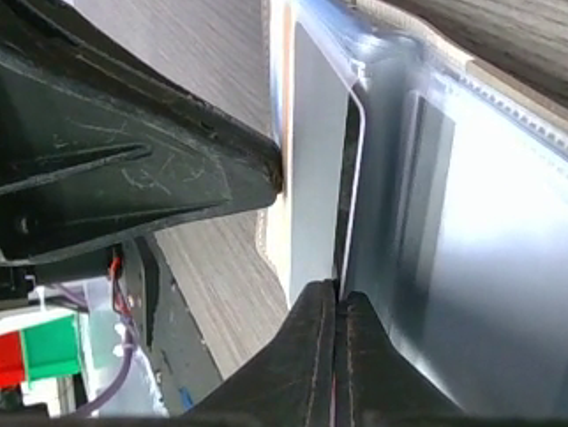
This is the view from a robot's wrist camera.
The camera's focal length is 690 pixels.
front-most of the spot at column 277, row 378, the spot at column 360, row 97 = spot at column 277, row 378
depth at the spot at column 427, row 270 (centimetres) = 13.9
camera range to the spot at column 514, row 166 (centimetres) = 10.9
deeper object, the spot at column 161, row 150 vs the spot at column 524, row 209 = spot at column 161, row 150
